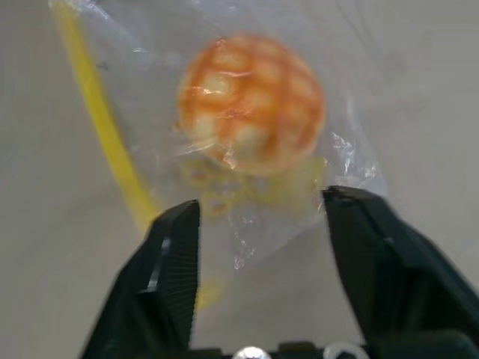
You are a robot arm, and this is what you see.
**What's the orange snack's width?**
about 7.3 centimeters

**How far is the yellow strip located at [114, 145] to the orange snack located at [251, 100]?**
about 7.3 centimeters

